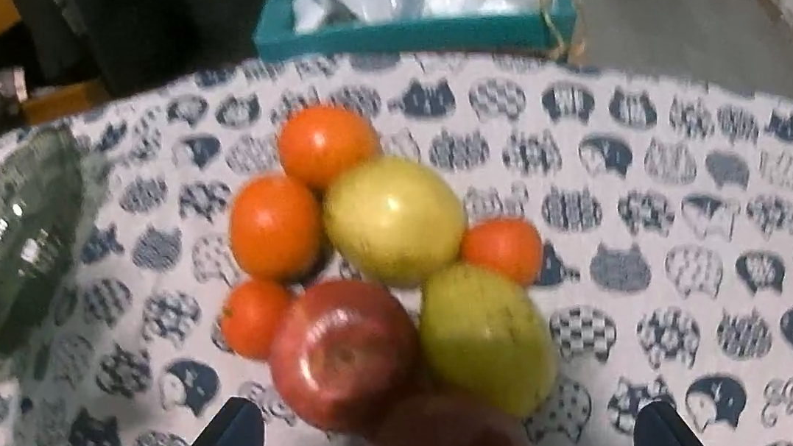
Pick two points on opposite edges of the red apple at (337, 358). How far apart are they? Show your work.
Real size ≈ 6.8 cm
Endpoints: (288, 406), (397, 300)
Size in pixels = √((397 - 288)² + (406 - 300)²) = 152 px
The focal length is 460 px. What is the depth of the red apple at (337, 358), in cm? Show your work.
Depth = focal length × real size / size in pixels = 460 × 6.8 / 152 = 20.6 cm
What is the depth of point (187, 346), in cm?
24.3
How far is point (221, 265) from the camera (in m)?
0.268
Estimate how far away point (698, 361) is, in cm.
23.6
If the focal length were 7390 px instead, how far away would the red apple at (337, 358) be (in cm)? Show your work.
Depth = focal length × real size / size in pixels = 7390 × 6.8 / 152 = 330.6 cm
